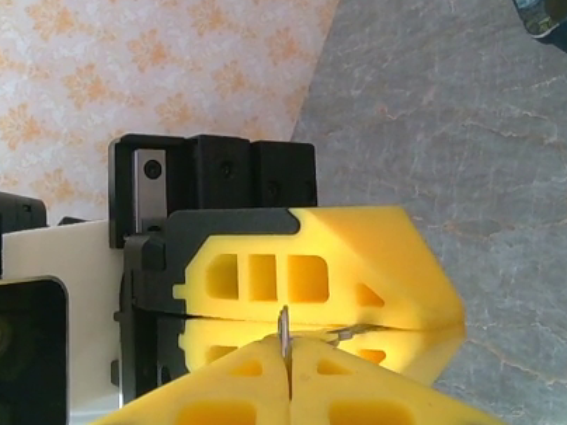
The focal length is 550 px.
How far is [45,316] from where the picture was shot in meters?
0.132

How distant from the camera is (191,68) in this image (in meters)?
0.749

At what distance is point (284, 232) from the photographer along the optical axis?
124 millimetres

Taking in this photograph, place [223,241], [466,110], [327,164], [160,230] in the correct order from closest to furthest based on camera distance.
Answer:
[223,241]
[160,230]
[466,110]
[327,164]

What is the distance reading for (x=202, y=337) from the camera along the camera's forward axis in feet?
0.450

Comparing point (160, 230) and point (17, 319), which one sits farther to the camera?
point (160, 230)

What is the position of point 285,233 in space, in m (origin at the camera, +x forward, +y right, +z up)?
(0.123, 0.001, -0.004)

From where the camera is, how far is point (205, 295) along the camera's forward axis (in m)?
0.136

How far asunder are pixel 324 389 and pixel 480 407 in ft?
1.439

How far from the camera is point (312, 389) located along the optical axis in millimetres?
76

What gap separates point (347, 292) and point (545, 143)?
396mm

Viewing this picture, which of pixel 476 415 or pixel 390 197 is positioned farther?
pixel 390 197

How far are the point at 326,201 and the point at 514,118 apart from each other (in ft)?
0.899

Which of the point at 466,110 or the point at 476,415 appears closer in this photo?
the point at 476,415

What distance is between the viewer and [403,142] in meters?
0.591

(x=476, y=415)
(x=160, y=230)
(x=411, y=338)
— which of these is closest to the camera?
(x=476, y=415)

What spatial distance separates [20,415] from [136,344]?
0.034 m

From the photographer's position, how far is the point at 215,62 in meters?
0.761

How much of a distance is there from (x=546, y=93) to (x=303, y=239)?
1.350ft

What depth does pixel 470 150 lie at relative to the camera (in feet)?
1.680

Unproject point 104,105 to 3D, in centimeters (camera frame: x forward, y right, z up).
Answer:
(71.5, -23.5, 14.1)

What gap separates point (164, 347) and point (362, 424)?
0.086m

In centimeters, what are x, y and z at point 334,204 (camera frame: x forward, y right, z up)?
(67.6, 6.3, 1.1)
